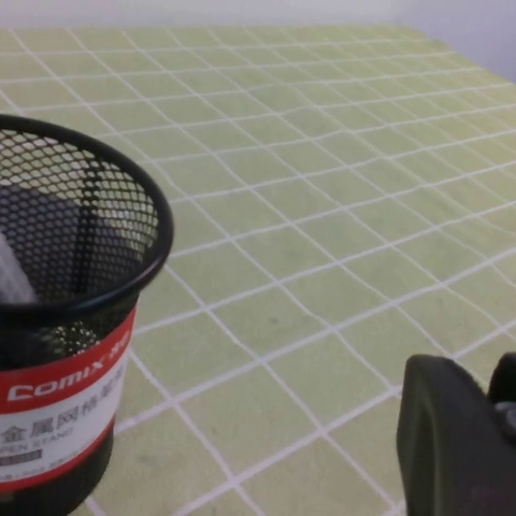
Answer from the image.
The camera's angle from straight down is 55 degrees.
